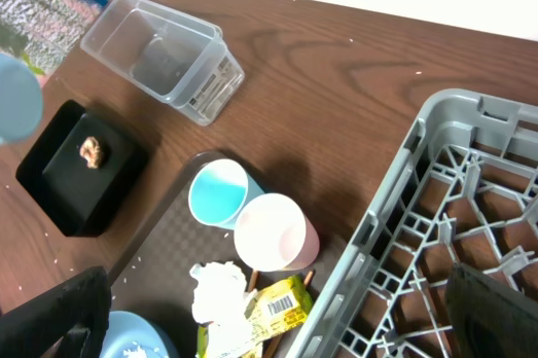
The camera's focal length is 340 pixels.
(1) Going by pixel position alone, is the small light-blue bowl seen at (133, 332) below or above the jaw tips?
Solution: Below.
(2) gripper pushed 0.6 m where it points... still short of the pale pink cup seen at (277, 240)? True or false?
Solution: False.
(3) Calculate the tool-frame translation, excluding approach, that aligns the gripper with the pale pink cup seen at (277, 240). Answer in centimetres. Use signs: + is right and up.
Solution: -0.4, -14.8
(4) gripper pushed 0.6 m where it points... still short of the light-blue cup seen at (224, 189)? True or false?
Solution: False.
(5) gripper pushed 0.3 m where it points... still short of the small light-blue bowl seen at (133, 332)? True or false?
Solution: False.
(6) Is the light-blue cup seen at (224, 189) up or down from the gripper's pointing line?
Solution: down
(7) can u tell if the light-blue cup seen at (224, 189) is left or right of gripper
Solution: left
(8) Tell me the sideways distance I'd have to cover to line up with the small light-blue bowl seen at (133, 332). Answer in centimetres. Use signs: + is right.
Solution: -19.3
